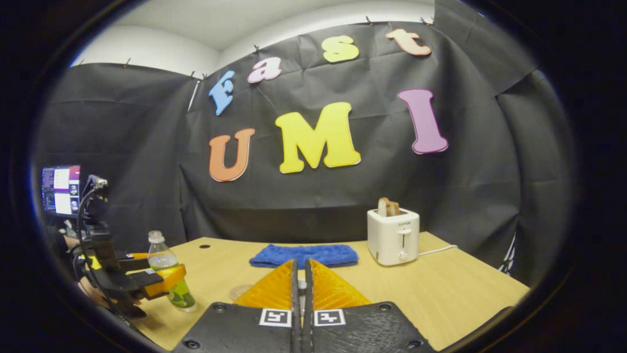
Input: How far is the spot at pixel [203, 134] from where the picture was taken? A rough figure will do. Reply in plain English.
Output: It's roughly 97 cm from the lens.
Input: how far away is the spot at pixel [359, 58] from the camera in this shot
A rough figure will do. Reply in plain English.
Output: 75 cm, roughly.
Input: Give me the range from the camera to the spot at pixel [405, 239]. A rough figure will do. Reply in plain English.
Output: Roughly 39 cm.
